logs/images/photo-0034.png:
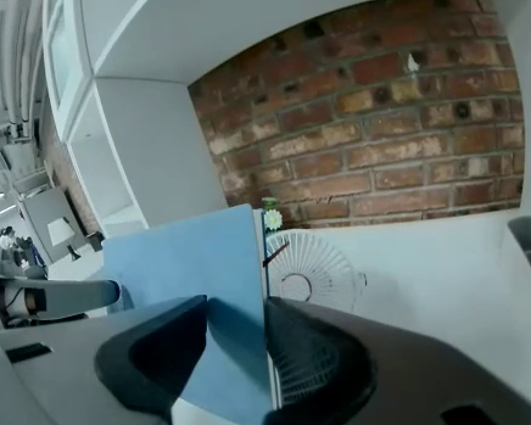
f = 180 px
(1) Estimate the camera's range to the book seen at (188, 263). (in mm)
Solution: 105 mm
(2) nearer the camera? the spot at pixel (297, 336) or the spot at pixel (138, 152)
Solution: the spot at pixel (297, 336)
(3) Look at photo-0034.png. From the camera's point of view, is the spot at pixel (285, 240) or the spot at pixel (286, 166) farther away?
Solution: the spot at pixel (286, 166)
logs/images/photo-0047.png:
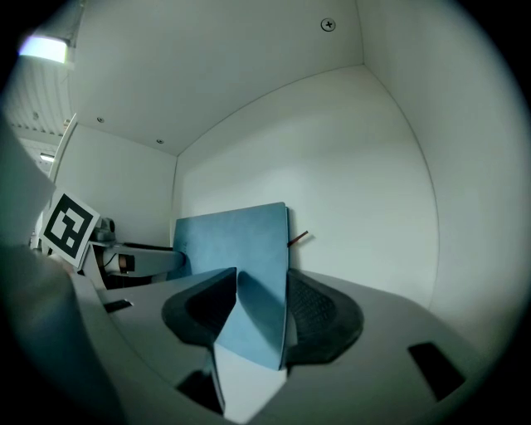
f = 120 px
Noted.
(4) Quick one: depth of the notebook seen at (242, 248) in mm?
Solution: 107 mm
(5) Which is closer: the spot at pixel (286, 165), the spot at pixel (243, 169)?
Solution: the spot at pixel (286, 165)
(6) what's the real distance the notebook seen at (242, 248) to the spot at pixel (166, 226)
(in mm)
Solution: 225 mm
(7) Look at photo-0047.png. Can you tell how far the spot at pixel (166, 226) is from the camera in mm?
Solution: 228 mm
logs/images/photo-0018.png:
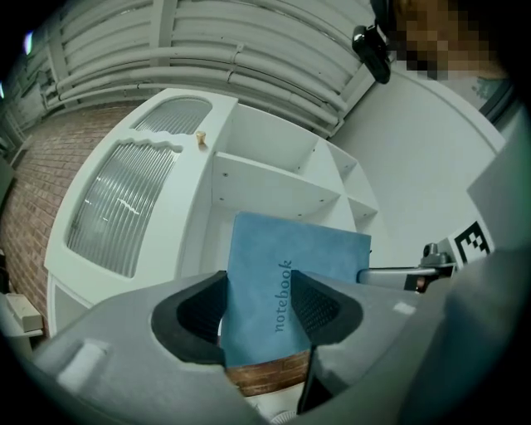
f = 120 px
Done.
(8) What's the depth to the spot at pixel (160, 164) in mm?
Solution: 189 mm
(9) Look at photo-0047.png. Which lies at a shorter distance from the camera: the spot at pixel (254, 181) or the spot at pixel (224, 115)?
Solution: the spot at pixel (254, 181)
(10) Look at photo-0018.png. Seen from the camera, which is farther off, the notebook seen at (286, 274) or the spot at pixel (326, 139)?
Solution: the spot at pixel (326, 139)
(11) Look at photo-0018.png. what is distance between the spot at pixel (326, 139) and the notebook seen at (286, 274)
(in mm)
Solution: 1665 mm
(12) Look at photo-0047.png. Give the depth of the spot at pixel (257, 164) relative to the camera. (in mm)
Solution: 129 mm
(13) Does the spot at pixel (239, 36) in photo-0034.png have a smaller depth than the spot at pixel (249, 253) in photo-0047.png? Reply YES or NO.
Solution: NO
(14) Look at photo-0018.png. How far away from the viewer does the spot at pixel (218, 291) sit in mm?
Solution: 86 mm
